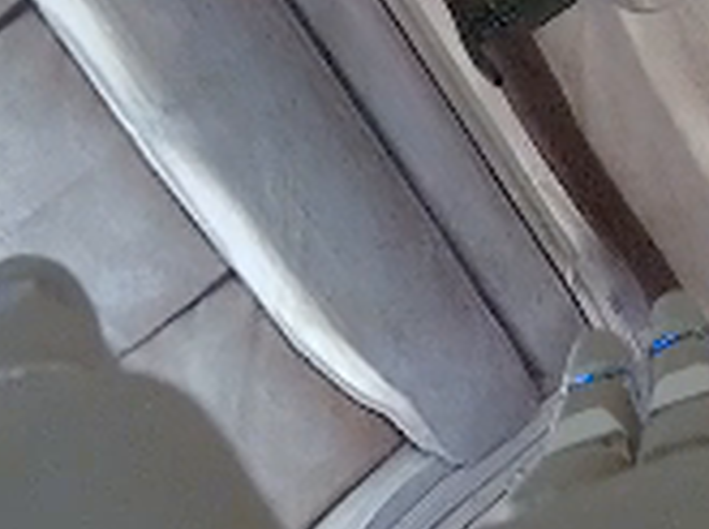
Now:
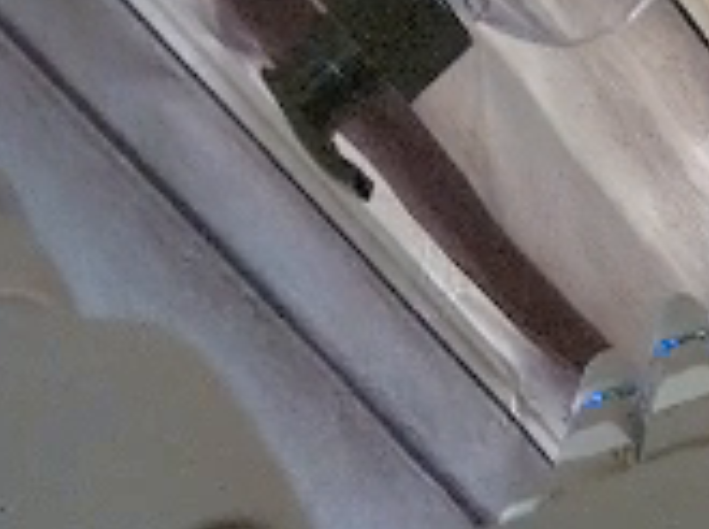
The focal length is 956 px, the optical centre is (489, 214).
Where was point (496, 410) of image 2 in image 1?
[555, 280]
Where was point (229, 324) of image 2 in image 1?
[360, 170]
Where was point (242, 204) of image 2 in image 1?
[383, 78]
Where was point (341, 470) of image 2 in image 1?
[428, 301]
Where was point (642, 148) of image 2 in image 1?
out of view
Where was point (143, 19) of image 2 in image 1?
out of view
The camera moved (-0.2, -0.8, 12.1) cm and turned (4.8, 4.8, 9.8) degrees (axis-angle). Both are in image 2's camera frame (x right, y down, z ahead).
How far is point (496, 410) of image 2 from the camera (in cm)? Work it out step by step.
In image 1: (555, 280)
Lens distortion: small, but non-square pixels can throw off triangulation
Depth by eye: about 52.9 cm
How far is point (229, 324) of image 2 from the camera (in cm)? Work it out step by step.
In image 1: (360, 170)
Lens distortion: small, but non-square pixels can throw off triangulation
Depth by eye: about 48.1 cm
